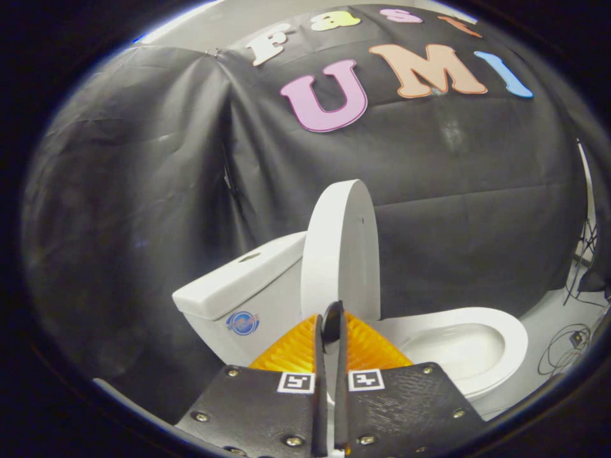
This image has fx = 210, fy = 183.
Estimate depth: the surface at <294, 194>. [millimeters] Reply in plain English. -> The estimated depth of the surface at <294, 194> from the camera is 705 mm.
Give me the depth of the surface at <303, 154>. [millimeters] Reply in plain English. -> In this image, the depth of the surface at <303, 154> is roughly 660 mm.
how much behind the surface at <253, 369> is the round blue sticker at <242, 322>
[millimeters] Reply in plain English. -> The extra depth of the round blue sticker at <242, 322> over the surface at <253, 369> is 160 mm.
